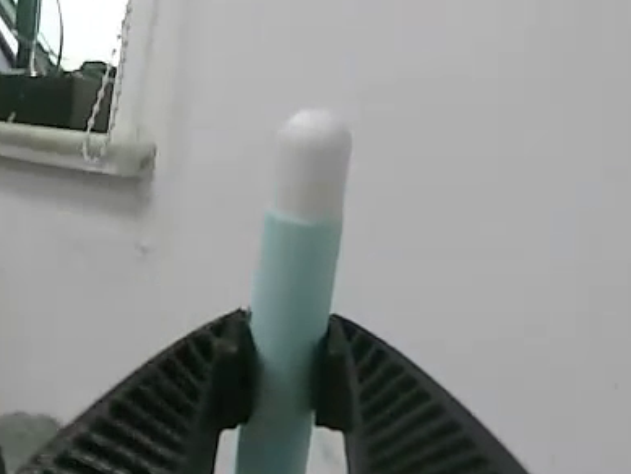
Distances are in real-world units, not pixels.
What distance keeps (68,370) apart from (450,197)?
0.393 metres

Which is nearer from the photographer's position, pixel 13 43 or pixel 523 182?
pixel 523 182

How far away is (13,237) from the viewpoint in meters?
0.711

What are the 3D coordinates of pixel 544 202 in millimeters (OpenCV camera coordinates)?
(130, -20, 413)

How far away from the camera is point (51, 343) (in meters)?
0.678

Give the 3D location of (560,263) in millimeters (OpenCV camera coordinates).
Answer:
(137, 15, 408)

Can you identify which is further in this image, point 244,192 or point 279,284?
point 244,192

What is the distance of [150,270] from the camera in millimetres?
604

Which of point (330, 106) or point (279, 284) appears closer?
point (279, 284)

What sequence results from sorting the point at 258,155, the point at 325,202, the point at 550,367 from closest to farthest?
the point at 325,202, the point at 550,367, the point at 258,155

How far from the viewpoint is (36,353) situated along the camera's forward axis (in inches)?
27.09

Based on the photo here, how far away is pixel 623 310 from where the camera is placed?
0.388m

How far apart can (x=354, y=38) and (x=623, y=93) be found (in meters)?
0.182

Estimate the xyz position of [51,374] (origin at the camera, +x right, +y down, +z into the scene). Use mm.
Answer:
(-237, 122, 675)

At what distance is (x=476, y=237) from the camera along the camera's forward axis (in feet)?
1.437

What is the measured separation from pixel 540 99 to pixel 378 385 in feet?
1.118

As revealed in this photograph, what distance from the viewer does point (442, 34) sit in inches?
17.66

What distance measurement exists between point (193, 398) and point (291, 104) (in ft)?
1.413

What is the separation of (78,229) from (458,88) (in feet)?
1.235

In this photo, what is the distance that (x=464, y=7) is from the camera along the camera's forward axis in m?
0.439

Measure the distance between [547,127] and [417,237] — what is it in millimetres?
105

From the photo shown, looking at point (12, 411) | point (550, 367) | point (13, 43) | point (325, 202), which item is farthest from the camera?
point (13, 43)

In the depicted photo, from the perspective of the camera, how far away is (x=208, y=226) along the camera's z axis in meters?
0.568
